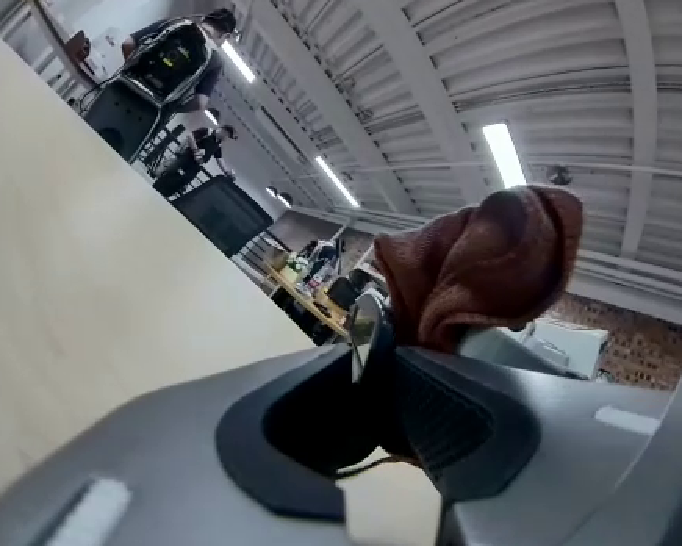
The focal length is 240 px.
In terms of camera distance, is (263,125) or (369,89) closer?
(369,89)

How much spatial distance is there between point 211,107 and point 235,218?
524.1cm

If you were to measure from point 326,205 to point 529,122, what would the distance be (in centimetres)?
415.1

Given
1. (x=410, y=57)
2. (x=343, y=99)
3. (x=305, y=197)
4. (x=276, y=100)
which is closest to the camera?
(x=410, y=57)

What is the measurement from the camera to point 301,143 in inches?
171.92

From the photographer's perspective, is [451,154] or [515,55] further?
[451,154]

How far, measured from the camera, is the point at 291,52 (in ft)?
7.658

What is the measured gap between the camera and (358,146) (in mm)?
3270

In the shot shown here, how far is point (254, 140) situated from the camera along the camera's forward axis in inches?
172.96

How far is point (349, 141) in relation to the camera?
319.8 cm

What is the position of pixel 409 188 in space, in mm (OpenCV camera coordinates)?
(1157, -1434, 3714)

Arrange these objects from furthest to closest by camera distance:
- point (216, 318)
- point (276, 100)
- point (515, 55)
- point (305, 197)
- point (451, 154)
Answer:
1. point (305, 197)
2. point (276, 100)
3. point (451, 154)
4. point (515, 55)
5. point (216, 318)

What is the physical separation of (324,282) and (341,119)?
8.095 ft

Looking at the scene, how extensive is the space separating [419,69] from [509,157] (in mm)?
1208

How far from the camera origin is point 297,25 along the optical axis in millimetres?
2074

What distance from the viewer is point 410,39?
1.429 metres

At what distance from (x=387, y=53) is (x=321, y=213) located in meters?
3.527

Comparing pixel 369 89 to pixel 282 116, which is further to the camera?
pixel 282 116

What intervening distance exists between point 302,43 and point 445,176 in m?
2.777

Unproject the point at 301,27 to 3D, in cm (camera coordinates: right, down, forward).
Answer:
(-63.9, -315.9, 207.4)

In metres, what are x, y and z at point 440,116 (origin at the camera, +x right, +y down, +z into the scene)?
(0.985, -1.557, 1.891)

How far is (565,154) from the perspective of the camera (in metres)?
1.387

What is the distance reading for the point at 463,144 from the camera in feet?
6.876
